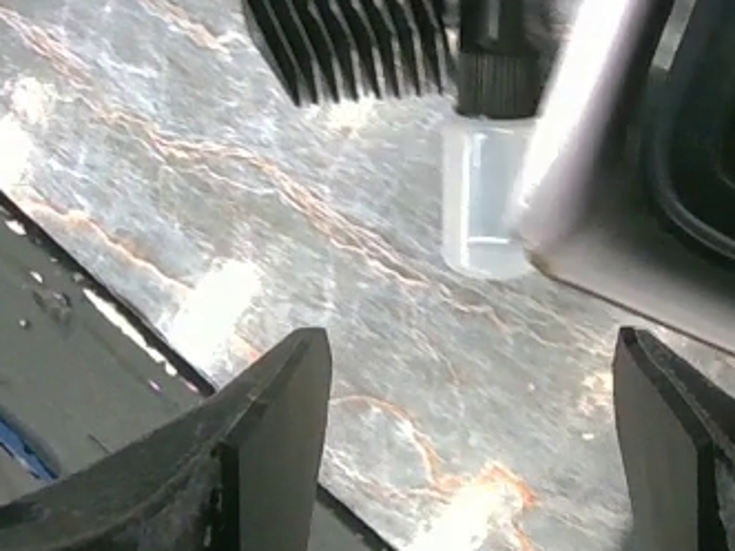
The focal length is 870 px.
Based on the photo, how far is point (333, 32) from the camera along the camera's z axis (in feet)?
0.566

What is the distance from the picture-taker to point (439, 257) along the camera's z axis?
0.190m

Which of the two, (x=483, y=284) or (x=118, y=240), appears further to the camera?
(x=118, y=240)

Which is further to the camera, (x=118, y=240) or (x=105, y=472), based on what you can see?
(x=118, y=240)

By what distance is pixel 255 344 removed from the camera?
0.219 metres

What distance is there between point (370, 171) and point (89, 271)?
8.7cm

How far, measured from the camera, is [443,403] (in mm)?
202

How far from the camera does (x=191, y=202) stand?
21.2cm

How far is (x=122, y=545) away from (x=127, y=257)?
6.47 inches

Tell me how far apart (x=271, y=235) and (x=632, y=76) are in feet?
0.383

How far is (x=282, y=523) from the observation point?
11.9cm

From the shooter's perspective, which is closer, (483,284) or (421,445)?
(483,284)

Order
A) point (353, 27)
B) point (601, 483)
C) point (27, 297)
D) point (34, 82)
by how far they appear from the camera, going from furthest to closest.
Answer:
1. point (27, 297)
2. point (34, 82)
3. point (601, 483)
4. point (353, 27)

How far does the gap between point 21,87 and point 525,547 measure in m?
0.166

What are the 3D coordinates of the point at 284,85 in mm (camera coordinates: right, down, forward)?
(-17, -40, 185)

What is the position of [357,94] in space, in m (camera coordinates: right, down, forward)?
(-0.002, -0.038, 0.183)

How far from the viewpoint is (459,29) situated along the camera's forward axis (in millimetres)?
161

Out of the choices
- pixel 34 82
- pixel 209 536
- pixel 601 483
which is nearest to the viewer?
pixel 209 536

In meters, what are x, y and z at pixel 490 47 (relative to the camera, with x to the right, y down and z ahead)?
(0.023, -0.042, 0.157)

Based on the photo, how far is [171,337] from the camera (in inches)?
9.04

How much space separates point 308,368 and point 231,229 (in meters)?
0.080

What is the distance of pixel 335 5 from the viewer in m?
0.169

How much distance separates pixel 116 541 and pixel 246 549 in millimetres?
34
